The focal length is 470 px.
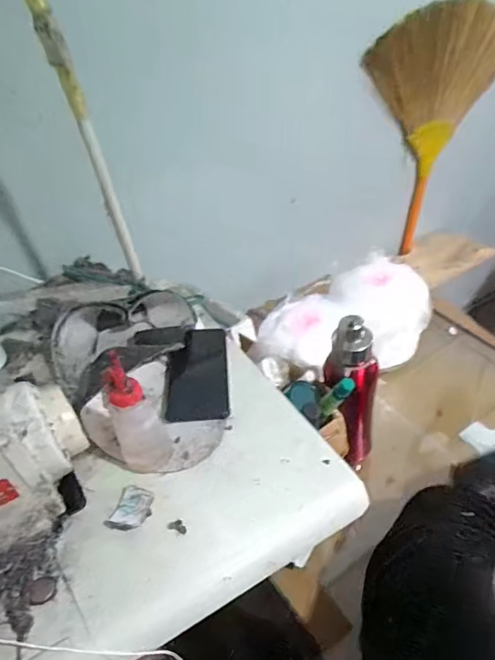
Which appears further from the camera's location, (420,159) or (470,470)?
(420,159)

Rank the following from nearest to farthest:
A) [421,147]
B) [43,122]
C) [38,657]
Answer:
[38,657] → [43,122] → [421,147]

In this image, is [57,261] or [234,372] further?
[57,261]

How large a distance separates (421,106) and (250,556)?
3.547 ft

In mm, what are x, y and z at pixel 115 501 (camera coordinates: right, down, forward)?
(-138, 182, 480)

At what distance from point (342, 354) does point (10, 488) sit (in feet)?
1.346

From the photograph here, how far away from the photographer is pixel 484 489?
1.939 feet

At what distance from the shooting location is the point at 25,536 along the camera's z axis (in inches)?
17.36

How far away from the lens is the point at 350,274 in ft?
2.860

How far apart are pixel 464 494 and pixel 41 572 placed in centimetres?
52.2

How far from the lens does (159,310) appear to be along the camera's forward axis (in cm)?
74.7

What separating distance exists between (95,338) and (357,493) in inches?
16.51

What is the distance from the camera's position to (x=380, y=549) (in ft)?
1.914

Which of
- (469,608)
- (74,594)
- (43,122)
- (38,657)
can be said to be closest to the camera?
(38,657)

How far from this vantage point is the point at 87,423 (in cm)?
54.1

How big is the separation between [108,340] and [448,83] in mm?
976

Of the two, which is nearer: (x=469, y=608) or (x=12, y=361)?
(x=469, y=608)

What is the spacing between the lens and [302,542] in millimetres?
449

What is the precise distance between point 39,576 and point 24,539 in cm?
4.0

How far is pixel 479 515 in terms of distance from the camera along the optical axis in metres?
0.563

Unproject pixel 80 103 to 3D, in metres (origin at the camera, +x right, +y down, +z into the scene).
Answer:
(-0.186, -0.247, 0.598)

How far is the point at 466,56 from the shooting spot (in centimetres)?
112.2

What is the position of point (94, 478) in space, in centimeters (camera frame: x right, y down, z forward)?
(-17.2, 17.0, 52.0)
